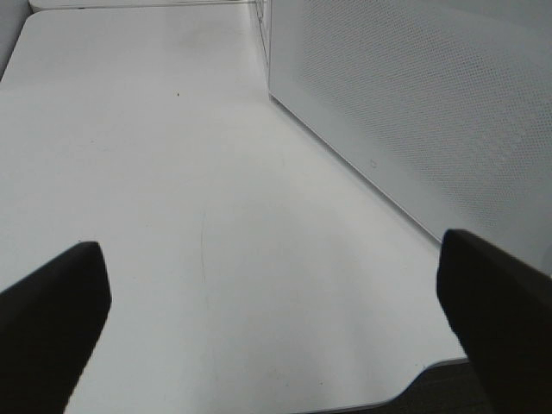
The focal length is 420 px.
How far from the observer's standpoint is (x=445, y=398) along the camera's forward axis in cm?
33.9

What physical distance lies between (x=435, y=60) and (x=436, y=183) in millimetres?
106

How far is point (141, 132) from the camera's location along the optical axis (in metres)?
0.505

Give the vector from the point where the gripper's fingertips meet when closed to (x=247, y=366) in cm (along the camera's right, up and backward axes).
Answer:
(-2.1, -10.8, -21.3)

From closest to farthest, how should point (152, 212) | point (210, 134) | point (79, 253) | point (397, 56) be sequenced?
1. point (79, 253)
2. point (397, 56)
3. point (152, 212)
4. point (210, 134)

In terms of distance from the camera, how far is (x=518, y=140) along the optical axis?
290mm

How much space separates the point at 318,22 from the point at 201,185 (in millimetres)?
201

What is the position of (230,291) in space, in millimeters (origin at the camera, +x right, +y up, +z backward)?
(-39, -91, -375)

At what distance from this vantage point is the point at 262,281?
38.1cm

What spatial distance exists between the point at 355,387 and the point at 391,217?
16.9cm

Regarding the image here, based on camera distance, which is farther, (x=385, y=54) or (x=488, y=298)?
(x=385, y=54)

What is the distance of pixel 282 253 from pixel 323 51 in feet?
0.660

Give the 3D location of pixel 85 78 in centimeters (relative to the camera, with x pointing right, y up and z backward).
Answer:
(-25.1, 14.7, -57.2)

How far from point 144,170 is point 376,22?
0.914 ft

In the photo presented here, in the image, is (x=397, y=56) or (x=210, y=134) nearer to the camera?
(x=397, y=56)

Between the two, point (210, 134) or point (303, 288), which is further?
point (210, 134)

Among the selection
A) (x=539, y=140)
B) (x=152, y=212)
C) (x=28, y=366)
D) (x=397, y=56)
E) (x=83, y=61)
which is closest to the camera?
(x=28, y=366)

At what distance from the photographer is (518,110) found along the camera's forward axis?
28.2 centimetres

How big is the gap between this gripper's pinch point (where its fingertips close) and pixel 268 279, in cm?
26.7

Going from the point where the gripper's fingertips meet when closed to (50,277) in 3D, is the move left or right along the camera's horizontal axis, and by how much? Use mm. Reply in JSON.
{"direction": "left", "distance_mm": 50}

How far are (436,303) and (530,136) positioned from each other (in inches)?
6.43

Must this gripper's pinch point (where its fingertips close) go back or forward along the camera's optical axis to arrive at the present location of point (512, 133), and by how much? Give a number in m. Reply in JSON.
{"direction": "forward", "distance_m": 0.171}

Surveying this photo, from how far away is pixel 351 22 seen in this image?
37.5cm

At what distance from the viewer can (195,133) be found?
1.658ft

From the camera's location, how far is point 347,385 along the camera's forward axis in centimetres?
32.6

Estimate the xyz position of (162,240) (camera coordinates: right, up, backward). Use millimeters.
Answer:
(-107, -50, -407)

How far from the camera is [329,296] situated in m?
0.373
